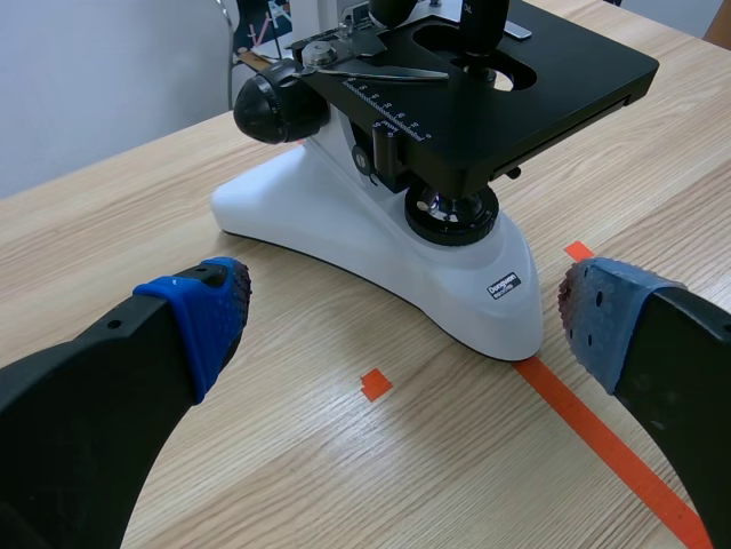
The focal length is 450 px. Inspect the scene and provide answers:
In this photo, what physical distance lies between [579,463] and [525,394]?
0.176ft

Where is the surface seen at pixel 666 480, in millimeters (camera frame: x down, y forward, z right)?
(123, 276, 184)

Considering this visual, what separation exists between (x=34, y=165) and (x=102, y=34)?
15.27 inches

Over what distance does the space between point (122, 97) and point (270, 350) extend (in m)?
1.25

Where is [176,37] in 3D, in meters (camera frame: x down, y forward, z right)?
(-0.708, 1.282, -0.556)

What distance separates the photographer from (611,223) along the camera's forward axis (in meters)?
0.41

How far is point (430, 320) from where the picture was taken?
351 millimetres

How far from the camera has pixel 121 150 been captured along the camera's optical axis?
133.3 cm

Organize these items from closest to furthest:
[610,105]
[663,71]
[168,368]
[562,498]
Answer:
1. [168,368]
2. [610,105]
3. [562,498]
4. [663,71]

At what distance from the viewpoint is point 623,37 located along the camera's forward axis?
0.61 meters

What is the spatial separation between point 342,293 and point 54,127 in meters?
1.22

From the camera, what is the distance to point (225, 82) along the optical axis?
4.806 feet

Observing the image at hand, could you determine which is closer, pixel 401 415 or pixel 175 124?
pixel 401 415

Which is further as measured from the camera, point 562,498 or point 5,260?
point 5,260

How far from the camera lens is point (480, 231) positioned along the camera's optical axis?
301 mm

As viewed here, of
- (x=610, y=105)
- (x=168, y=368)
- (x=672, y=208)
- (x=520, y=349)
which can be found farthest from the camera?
(x=672, y=208)

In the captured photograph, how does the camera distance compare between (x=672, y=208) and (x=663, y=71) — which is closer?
(x=672, y=208)

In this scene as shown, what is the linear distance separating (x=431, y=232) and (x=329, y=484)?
0.17 metres

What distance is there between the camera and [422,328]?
34.7cm

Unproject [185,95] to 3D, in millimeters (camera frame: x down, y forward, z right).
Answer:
(-585, 1394, -574)

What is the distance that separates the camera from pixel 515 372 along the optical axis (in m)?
0.32

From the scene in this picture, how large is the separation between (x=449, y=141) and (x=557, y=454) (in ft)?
0.71

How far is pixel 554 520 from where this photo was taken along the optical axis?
266 millimetres
